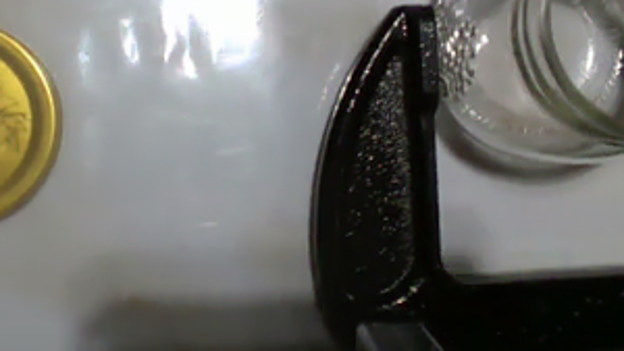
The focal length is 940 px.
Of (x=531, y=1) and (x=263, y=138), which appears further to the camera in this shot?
(x=263, y=138)

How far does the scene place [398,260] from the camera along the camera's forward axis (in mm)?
330

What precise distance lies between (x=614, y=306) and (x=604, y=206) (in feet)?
0.12

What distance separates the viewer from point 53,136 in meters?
0.31

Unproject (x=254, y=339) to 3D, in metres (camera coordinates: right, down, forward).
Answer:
(-0.020, 0.058, 0.336)

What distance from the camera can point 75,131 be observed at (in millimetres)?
324

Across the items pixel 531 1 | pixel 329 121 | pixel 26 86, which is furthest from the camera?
pixel 329 121

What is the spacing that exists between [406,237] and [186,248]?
7.7cm

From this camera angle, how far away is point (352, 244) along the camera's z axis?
329 millimetres

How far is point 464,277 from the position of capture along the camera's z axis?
1.130ft

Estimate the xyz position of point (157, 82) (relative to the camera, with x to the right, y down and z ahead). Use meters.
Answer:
(-0.055, -0.033, 0.327)

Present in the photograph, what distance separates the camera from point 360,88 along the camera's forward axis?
0.32 metres

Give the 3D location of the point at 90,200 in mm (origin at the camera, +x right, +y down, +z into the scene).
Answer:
(-78, 9, 325)

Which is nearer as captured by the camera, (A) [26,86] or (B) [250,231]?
(A) [26,86]

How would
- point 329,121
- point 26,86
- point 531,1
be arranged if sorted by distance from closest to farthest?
point 531,1
point 26,86
point 329,121

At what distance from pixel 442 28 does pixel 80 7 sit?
0.12m

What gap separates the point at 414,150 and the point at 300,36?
2.26 inches

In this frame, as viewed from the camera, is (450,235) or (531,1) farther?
(450,235)

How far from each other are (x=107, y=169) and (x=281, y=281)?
74mm

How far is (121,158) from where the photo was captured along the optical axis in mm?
326

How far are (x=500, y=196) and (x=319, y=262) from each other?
7.2 cm

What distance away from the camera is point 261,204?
0.34 metres

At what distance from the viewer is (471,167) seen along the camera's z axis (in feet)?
1.13
